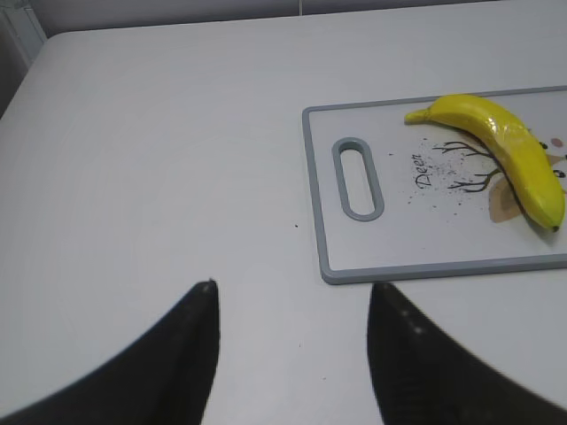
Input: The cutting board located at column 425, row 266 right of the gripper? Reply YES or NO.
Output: YES
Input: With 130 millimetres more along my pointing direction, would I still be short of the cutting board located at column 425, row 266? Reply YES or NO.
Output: YES
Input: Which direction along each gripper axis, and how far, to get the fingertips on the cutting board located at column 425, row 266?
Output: 116 millimetres to the right, 112 millimetres down and 229 millimetres forward
